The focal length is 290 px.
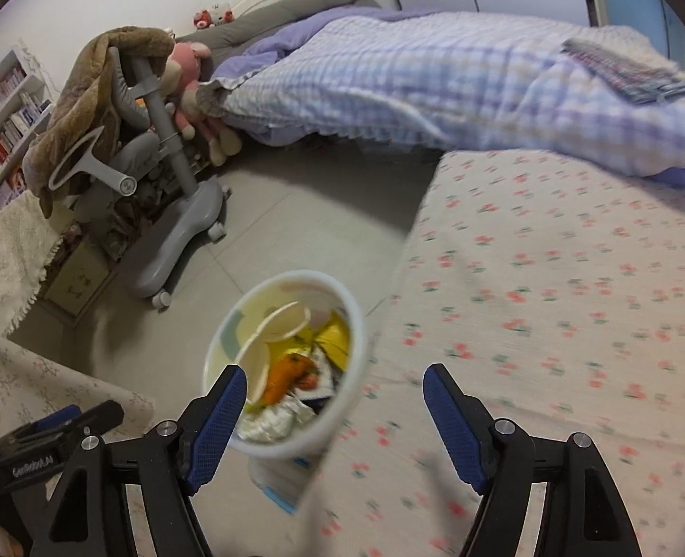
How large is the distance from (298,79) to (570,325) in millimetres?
839

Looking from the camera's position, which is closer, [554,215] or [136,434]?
[554,215]

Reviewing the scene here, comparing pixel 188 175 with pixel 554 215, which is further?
pixel 188 175

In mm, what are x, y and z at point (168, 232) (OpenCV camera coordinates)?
(-669, -186, 983)

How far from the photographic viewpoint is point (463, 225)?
268mm

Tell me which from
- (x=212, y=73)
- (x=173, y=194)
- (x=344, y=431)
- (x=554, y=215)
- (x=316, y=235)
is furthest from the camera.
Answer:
(x=173, y=194)

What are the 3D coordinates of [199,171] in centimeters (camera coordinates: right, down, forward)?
(-77.8, -60.0, 140.0)

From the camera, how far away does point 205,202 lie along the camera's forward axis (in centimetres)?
102.3

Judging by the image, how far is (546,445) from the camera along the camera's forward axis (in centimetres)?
6.1

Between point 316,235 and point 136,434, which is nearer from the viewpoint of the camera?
point 136,434

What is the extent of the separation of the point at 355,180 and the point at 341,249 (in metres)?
0.31

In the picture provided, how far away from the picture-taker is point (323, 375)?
0.923 ft

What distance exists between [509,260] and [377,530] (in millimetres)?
231

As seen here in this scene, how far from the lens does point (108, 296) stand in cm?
113.8

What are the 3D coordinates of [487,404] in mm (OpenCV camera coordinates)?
(96, 81, 163)

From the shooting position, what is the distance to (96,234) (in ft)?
3.89

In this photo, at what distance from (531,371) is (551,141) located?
313 mm

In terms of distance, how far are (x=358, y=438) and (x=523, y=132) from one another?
0.43 m

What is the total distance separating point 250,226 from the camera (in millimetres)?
985

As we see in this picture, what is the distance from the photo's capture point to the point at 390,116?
511 millimetres

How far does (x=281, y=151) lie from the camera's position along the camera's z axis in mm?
1304

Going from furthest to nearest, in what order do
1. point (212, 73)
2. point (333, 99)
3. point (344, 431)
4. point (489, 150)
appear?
point (212, 73) > point (333, 99) > point (489, 150) > point (344, 431)

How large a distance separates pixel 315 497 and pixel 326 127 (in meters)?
0.79
